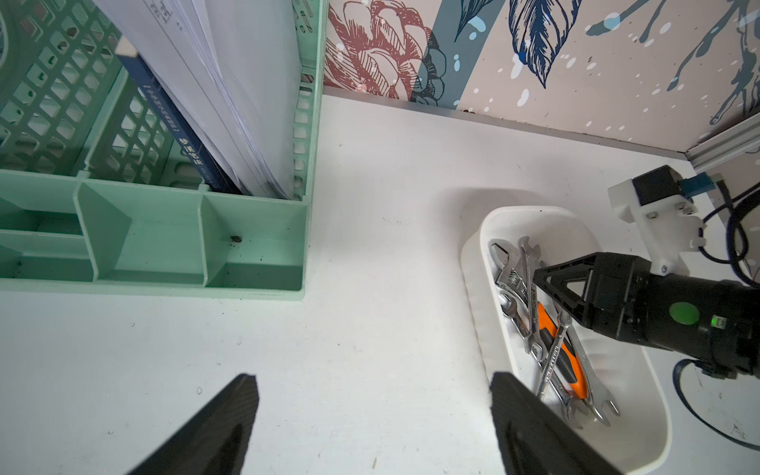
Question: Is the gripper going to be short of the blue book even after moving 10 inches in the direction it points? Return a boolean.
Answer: false

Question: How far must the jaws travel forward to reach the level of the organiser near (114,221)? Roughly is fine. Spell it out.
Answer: six inches

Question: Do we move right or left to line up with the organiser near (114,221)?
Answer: left

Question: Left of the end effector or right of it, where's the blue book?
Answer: left

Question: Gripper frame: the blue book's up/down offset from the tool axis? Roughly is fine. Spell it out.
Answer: up by one inch

